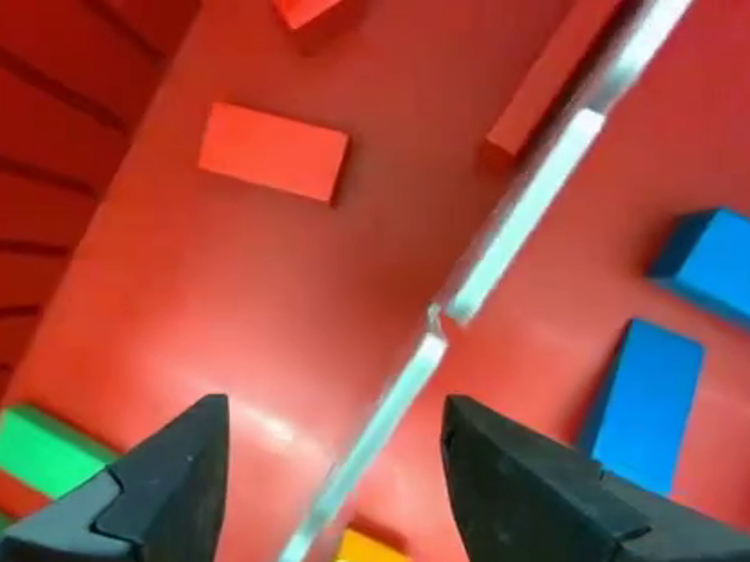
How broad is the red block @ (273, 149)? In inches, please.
The red block @ (273, 149) has a width of 1.2 inches.
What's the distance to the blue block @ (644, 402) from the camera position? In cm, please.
Relative to the camera, the blue block @ (644, 402) sits at a depth of 22.6 centimeters.
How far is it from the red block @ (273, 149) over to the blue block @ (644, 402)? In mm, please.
The distance separating the red block @ (273, 149) and the blue block @ (644, 402) is roughly 179 millimeters.
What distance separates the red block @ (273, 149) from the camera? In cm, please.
In camera coordinates, the red block @ (273, 149) has a depth of 24.9 centimeters.
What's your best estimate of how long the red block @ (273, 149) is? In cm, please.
The object referred to as the red block @ (273, 149) is roughly 6.2 centimeters long.
